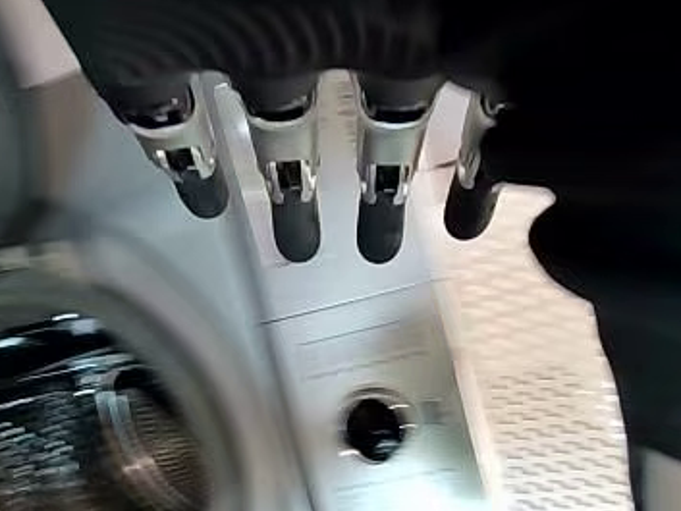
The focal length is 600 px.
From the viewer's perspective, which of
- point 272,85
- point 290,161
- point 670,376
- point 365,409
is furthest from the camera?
point 365,409

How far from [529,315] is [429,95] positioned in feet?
1.125

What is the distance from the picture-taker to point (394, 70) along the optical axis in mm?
81

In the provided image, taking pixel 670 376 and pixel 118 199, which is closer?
pixel 670 376

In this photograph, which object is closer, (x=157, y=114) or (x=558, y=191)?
(x=558, y=191)

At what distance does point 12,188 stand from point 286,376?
198 millimetres

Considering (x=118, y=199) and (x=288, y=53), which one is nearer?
(x=288, y=53)

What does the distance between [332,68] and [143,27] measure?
23mm

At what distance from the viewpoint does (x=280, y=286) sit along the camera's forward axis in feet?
1.341

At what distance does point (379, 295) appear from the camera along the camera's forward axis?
15.81 inches

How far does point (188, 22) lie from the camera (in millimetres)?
77

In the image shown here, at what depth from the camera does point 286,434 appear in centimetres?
40.4

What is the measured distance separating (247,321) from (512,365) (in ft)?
0.651

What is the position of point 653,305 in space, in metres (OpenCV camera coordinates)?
(0.031, 0.005, 0.059)

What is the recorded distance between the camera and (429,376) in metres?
0.395

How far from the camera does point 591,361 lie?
0.432 metres

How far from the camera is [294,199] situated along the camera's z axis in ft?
0.620

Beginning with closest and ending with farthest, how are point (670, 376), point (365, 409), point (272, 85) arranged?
point (670, 376) < point (272, 85) < point (365, 409)

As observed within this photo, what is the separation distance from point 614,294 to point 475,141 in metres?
0.089

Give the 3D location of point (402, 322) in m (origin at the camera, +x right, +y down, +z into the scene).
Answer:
(0.041, 0.045, 0.399)

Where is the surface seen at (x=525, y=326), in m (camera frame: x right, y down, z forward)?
(0.137, 0.053, 0.441)

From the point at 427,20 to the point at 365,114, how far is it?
0.076 meters

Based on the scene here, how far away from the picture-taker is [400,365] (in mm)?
398
